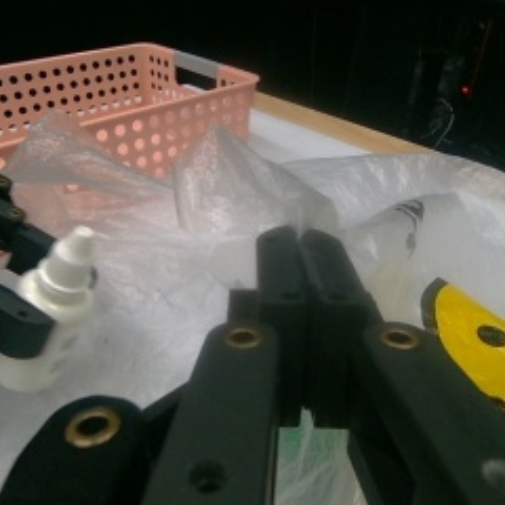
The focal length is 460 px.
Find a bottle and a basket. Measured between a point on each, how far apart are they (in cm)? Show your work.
Bottle: at (55, 285), depth ≈ 17.4 cm
Basket: at (146, 93), depth ≈ 56.1 cm
Gap in the image plane ≈ 21.6 cm
Depth gap = 56.1 − 17.4 = 38.7 cm
Total distance = √(gap in the image plane² + depth gap²) = √(21.6² + 38.7²) = 44.3 cm
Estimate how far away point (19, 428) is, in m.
0.221
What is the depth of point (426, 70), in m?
1.719
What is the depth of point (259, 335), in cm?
7.2
